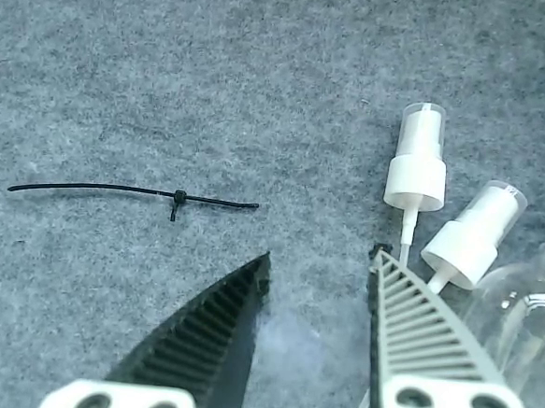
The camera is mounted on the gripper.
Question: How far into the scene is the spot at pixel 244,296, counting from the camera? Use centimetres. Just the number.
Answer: 11.8

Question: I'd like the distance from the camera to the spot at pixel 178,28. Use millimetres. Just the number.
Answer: 206

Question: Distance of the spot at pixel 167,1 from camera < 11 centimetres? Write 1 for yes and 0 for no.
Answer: 0

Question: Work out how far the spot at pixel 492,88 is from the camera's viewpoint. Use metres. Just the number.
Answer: 0.186

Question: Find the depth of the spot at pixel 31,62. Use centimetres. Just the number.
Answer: 20.8

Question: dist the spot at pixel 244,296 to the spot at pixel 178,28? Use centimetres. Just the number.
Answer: 14.6

